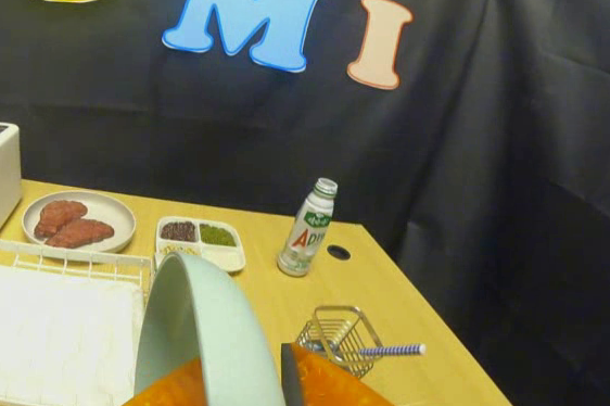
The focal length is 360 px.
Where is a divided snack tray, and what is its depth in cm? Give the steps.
Position in the image: (223, 255)
Opposite edges: (155, 239), (242, 247)
Size in pixels = sqrt((242 - 155)**2 + (247 - 239)**2) = 87 px
True size ~ 15.5 cm
Depth = focal length * true size / size in pixels = 360 * 15.5 / 87 = 64.1 cm
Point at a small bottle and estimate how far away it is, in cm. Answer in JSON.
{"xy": [314, 214], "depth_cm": 54.9}
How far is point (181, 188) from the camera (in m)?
0.848
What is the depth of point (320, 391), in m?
0.099
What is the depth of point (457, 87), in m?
0.940
